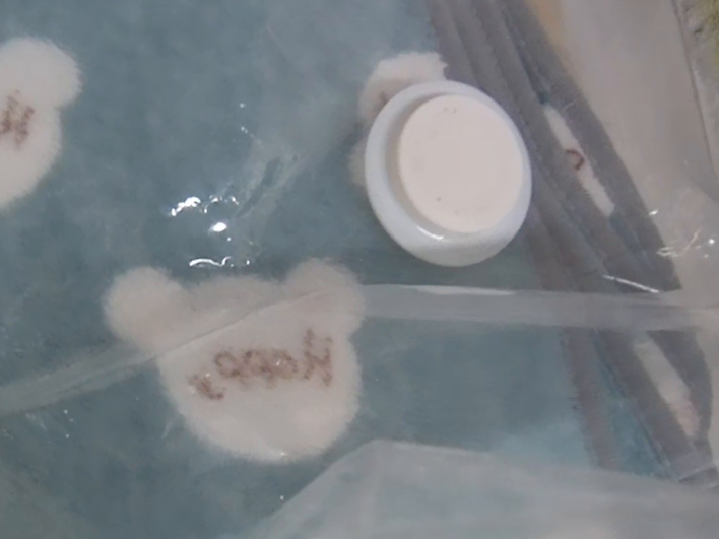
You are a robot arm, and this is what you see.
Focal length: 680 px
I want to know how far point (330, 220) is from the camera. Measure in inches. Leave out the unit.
6.9

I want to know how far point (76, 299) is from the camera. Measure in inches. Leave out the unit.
5.9

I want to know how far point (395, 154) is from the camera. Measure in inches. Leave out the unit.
6.9

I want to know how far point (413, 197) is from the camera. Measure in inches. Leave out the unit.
6.8

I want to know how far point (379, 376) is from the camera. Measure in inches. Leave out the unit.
6.5

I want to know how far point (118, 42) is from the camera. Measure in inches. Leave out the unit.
6.7

